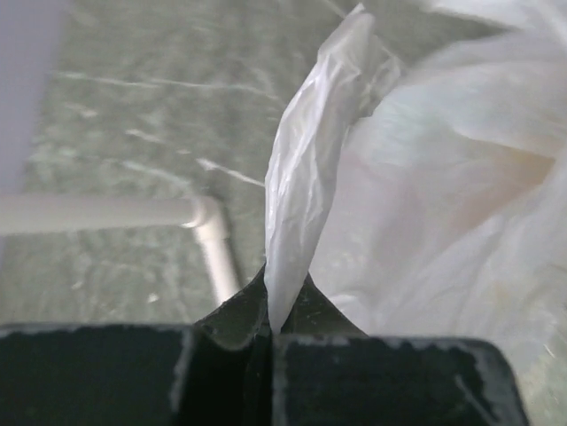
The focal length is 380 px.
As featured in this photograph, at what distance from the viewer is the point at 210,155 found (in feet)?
1.45

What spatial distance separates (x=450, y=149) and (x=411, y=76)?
80mm

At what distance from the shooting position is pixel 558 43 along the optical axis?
296mm

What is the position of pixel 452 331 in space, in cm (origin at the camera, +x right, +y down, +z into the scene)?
(13.4, 9.4, 29.4)

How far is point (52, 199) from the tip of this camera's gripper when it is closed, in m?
0.19

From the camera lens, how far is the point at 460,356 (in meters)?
0.03

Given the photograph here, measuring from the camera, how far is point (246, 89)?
422 millimetres

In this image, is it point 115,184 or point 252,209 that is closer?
point 252,209

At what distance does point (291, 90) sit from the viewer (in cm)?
40.1

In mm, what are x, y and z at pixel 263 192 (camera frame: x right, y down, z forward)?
(-21, -22, 416)

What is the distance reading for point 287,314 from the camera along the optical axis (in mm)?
87

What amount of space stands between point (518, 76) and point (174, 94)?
359mm

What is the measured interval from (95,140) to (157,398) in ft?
1.77

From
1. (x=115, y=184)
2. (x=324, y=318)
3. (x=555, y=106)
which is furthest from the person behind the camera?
(x=115, y=184)

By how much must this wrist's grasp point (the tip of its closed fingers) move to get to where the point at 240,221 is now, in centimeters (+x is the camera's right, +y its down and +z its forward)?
(-4.9, -0.9, 27.8)

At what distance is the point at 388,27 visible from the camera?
1.189 ft

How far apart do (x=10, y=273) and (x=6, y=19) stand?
341mm

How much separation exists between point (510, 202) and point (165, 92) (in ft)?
1.27

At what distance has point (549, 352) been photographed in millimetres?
314

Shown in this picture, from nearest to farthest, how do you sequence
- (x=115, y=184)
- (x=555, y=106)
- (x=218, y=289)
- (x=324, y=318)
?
(x=324, y=318), (x=555, y=106), (x=218, y=289), (x=115, y=184)

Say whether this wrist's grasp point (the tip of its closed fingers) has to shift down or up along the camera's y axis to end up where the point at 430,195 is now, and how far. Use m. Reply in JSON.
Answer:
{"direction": "up", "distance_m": 0.033}

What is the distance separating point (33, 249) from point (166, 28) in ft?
1.17

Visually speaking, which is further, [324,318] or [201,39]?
[201,39]

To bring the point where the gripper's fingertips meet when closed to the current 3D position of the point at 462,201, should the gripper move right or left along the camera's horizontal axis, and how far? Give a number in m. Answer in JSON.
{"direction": "right", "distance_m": 0.148}

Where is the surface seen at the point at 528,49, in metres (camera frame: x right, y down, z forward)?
(0.205, -0.137, 0.306)

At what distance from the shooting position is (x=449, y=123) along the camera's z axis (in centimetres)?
32.2

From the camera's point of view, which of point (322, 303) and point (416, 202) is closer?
point (322, 303)
